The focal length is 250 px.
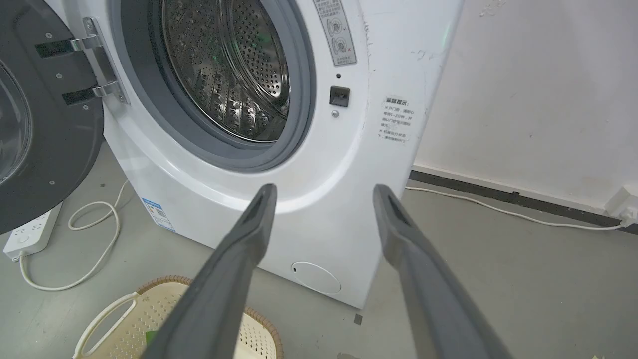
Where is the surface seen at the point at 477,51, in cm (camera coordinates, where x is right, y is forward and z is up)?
(41.7, 62.7, 33.0)

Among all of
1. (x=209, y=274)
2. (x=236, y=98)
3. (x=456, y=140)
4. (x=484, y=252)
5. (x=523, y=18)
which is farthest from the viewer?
(x=456, y=140)

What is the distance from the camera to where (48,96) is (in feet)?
1.166

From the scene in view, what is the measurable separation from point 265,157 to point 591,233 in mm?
999

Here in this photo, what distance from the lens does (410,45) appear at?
0.212m

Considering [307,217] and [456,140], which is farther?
[456,140]

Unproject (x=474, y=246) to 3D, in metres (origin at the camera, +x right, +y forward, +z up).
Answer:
(0.445, 0.690, -0.199)

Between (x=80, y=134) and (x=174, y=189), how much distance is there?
185 millimetres

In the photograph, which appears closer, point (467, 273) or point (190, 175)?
point (190, 175)

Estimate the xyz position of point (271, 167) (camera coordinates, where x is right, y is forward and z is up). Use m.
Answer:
(-0.078, 0.403, 0.015)

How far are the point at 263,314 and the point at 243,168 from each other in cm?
34.8

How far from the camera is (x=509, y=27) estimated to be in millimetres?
575

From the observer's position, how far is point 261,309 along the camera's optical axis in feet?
1.819

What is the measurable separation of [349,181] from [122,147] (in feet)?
1.624

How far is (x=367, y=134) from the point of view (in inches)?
10.88

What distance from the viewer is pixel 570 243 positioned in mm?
685

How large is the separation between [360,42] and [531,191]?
32.67 inches

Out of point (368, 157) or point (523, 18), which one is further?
point (523, 18)

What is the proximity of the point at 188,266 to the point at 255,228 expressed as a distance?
673mm

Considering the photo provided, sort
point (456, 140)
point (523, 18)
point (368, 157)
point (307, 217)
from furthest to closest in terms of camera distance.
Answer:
1. point (456, 140)
2. point (523, 18)
3. point (307, 217)
4. point (368, 157)

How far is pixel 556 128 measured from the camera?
64.4 centimetres

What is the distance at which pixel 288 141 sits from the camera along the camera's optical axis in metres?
0.351

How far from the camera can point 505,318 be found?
542 mm
